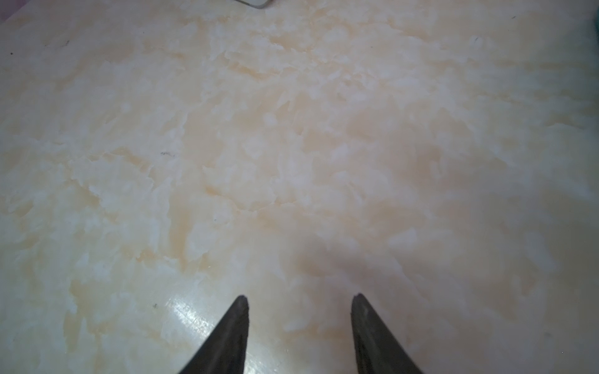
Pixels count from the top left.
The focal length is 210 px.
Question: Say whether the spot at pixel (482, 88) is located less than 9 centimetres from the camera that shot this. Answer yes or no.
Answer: no

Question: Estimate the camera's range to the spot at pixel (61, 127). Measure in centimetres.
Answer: about 24.1 centimetres

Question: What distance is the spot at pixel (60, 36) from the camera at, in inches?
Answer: about 12.0 inches

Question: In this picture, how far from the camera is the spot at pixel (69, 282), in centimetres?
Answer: about 17.8 centimetres

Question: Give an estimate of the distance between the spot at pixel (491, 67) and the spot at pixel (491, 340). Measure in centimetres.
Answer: about 21.4 centimetres

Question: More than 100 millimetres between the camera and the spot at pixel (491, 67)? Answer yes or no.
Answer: yes

